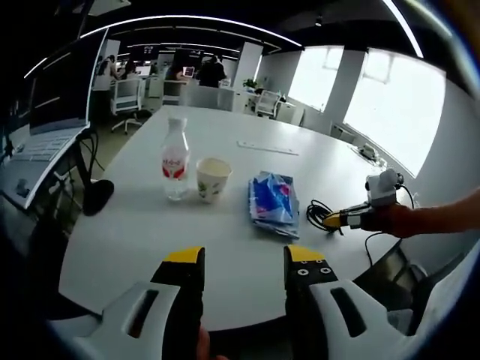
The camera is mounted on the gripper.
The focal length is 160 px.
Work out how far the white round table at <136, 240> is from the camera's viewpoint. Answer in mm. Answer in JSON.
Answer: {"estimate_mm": 215}
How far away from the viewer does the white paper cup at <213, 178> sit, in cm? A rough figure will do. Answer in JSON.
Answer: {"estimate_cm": 29}
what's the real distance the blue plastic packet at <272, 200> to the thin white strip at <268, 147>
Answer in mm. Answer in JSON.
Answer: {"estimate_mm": 398}
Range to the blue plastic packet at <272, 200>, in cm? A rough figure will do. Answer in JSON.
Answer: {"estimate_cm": 33}
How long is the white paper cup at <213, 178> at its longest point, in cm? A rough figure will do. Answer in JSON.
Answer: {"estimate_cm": 9}
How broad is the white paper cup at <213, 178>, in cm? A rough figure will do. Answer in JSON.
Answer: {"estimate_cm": 6}
